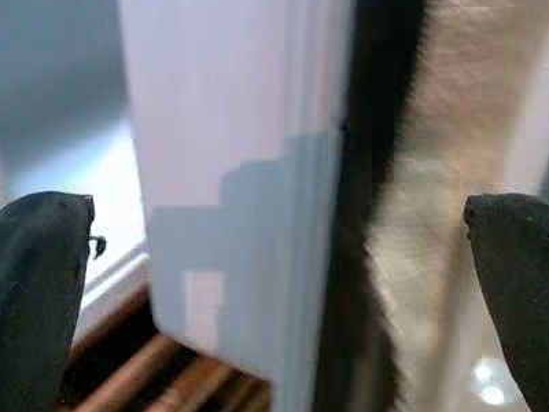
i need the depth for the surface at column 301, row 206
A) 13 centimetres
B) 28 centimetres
A) 13 centimetres
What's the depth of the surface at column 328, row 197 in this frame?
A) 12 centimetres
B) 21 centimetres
A) 12 centimetres
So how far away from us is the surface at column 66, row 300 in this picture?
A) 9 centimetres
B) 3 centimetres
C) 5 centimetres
A) 9 centimetres
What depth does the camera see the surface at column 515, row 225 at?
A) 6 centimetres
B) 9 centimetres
B) 9 centimetres
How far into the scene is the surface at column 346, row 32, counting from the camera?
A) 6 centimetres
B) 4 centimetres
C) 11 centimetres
C) 11 centimetres
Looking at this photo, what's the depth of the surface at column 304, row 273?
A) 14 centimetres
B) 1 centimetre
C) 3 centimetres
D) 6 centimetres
A) 14 centimetres
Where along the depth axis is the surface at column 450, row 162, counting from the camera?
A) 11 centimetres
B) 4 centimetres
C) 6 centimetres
A) 11 centimetres
